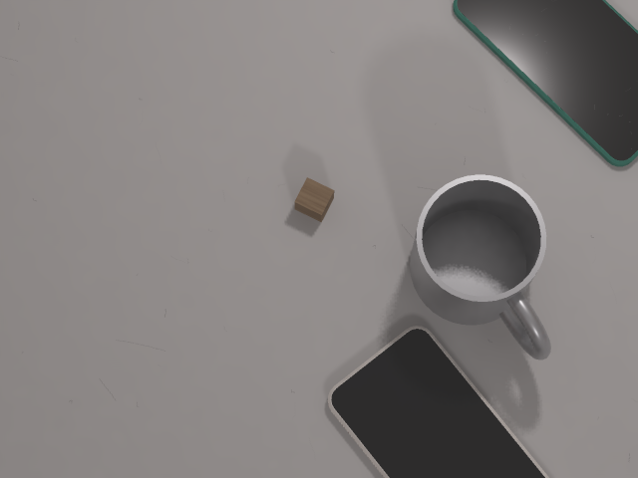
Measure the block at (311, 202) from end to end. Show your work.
True size ≈ 1.9 cm
Endpoints: (306, 214), (321, 184)
Apparent size = √((321 - 306)² + (214 - 184)²) = 34 px
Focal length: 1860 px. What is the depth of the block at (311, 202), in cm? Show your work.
Distance from the camera = focal length × true size / apparent size = 1860 × 1.9 / 34 = 103.9 cm
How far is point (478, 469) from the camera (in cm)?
106.4
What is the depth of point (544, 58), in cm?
111.5
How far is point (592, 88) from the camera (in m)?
1.11
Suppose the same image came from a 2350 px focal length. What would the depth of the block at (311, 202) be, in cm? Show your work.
Distance from the camera = focal length × true size / apparent size = 2350 × 1.9 / 34 = 131.3 cm
